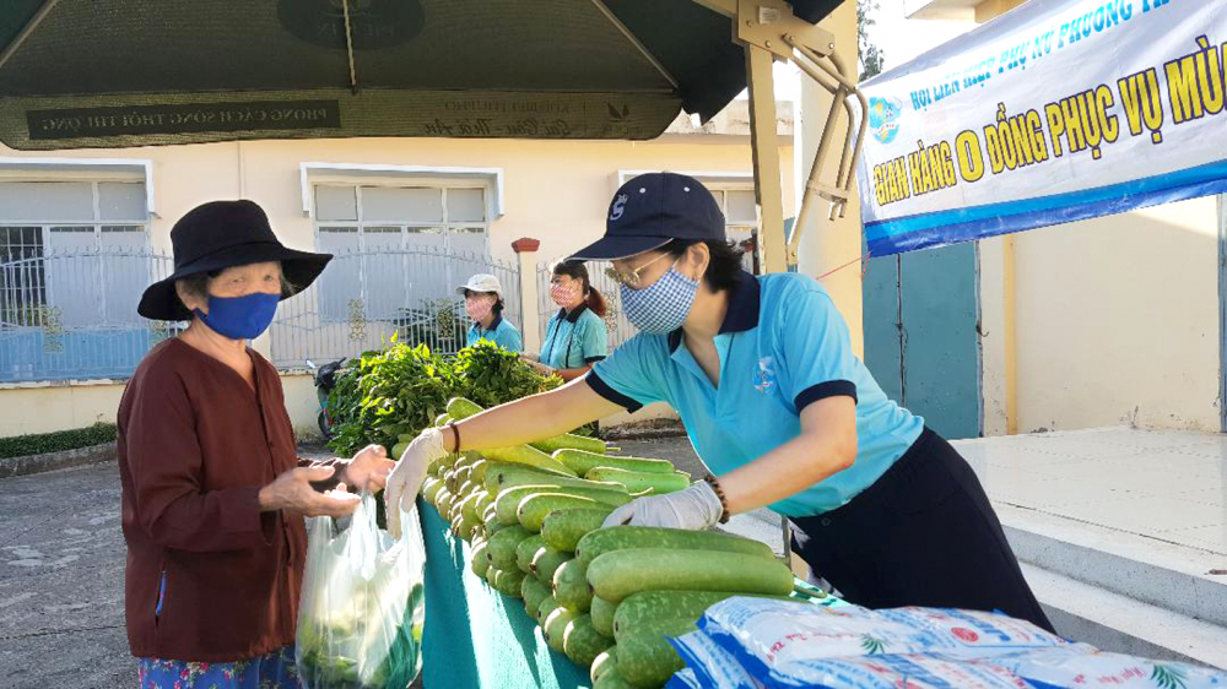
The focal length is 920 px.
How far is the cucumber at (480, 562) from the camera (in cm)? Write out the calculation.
Endpoints: (478, 542), (481, 579)
True size ≈ 10.0 cm
Size in pixels = √((481 - 478)² + (579 - 542)²) = 37 px
Distance = focal length · true size / size in pixels = 920 · 10.0 / 37 = 248.6 cm
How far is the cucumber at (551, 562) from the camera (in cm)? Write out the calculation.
Endpoints: (558, 550), (535, 578)
True size ≈ 8.4 cm
Size in pixels = √((558 - 535)² + (578 - 550)²) = 36 px
Distance = focal length · true size / size in pixels = 920 · 8.4 / 36 = 214.7 cm
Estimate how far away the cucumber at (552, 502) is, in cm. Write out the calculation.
Endpoints: (521, 525), (595, 499)
True size ≈ 20.0 cm
Size in pixels = √((595 - 521)² + (525 - 499)²) = 78 px
Distance = focal length · true size / size in pixels = 920 · 20.0 / 78 = 235.9 cm
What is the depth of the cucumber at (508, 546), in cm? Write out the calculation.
Endpoints: (490, 537), (536, 537)
True size ≈ 12.1 cm
Size in pixels = 536 - 490 = 46 px
Distance = focal length · true size / size in pixels = 920 · 12.1 / 46 = 242.0 cm
